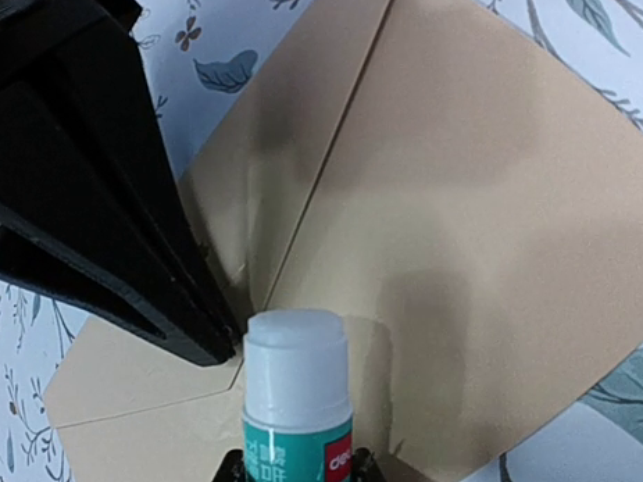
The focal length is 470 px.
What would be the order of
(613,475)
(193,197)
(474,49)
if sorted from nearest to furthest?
(613,475)
(474,49)
(193,197)

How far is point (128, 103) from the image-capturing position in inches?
3.44

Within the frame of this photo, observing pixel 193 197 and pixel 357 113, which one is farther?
pixel 193 197

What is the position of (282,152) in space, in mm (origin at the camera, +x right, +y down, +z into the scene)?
(-10, -22, 116)

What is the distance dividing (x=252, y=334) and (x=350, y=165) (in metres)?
0.05

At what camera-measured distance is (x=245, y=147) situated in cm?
12.3

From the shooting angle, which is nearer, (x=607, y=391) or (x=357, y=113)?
(x=607, y=391)

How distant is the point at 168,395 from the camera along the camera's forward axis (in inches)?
5.22

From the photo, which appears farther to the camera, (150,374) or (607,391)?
(150,374)

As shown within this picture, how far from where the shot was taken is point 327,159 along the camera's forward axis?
0.11 m

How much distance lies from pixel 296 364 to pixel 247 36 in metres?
0.10

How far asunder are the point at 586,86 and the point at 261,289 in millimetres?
86

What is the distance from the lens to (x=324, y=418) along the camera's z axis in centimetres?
7.2

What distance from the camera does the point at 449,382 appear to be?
89 mm

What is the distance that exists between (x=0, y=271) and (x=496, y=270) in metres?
0.11

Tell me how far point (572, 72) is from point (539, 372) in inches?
2.26

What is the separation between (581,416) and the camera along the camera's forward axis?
0.246 ft

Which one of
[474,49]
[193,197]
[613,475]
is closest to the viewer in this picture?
[613,475]

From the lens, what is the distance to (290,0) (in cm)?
12.1

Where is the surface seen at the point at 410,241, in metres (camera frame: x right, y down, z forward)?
(0.018, 0.000, 0.096)

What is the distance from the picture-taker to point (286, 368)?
7.1cm

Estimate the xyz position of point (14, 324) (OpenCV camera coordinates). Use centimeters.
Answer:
(-16.0, 4.5, 20.9)
